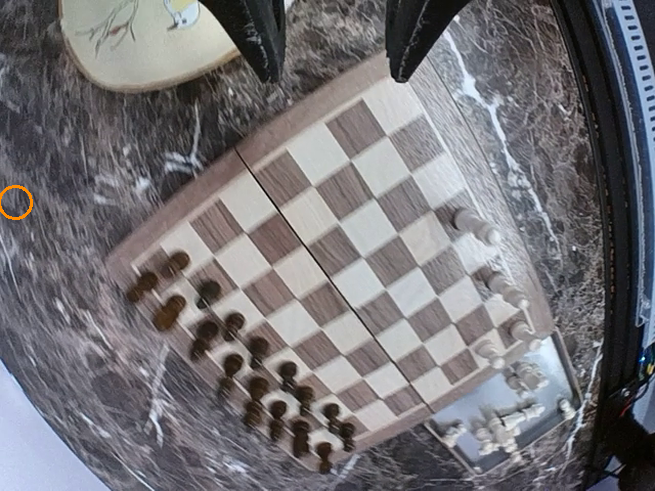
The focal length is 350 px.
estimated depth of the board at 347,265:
248 mm
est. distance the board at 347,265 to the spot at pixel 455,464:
322 mm
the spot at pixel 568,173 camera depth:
264 mm
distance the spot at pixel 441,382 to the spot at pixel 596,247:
207 mm
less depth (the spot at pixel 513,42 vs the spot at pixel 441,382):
the spot at pixel 513,42
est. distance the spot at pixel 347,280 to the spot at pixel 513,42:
236 mm
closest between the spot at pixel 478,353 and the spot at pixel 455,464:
the spot at pixel 478,353
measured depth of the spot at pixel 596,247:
288 mm
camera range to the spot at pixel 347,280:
252 mm
